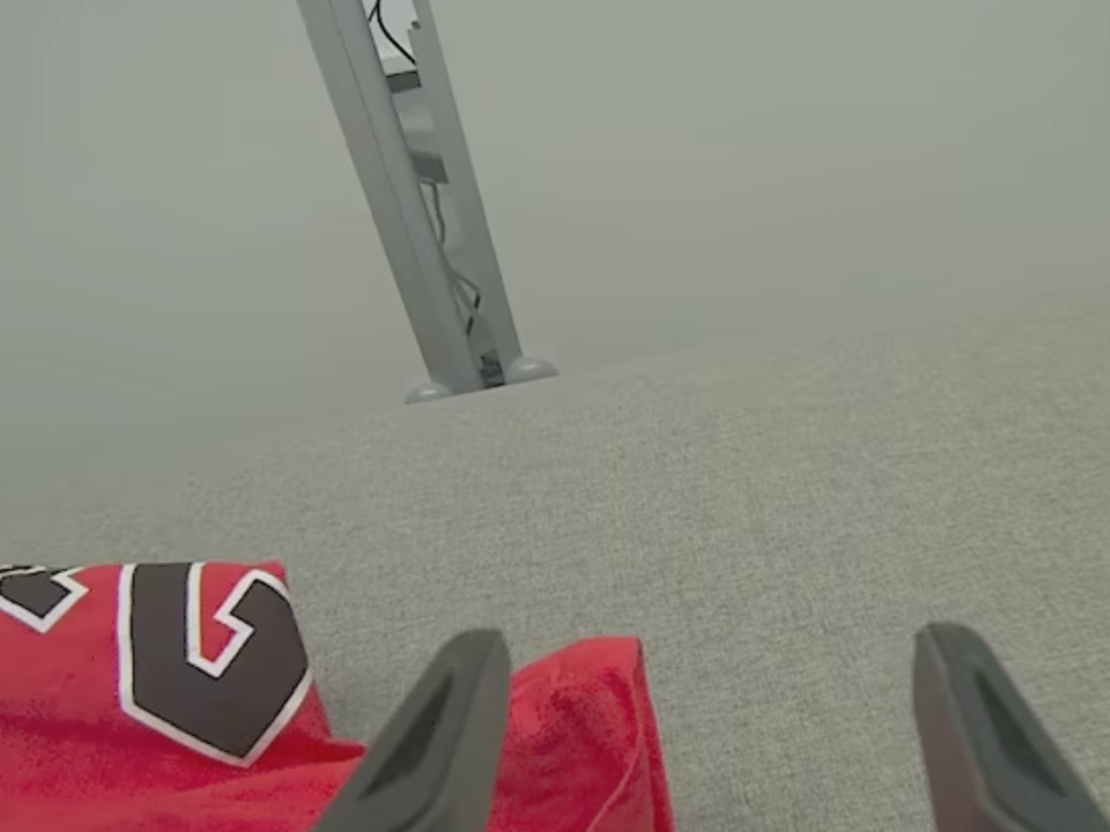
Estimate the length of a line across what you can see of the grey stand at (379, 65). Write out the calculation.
Actual size ≈ 7.4 cm
Endpoints: (328, 81), (443, 46)
Apparent size = sqrt((443 - 328)^2 + (81 - 46)^2) = 120 px
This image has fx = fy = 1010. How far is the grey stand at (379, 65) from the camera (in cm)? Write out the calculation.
Distance = focal length * actual size / apparent size = 1010 * 7.4 / 120 = 62.3 cm
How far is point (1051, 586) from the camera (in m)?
0.290
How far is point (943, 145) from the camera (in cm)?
69.1
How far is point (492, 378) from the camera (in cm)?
74.6
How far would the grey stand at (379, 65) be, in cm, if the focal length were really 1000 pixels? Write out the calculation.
Distance = focal length * actual size / apparent size = 1000 * 7.4 / 120 = 61.7 cm
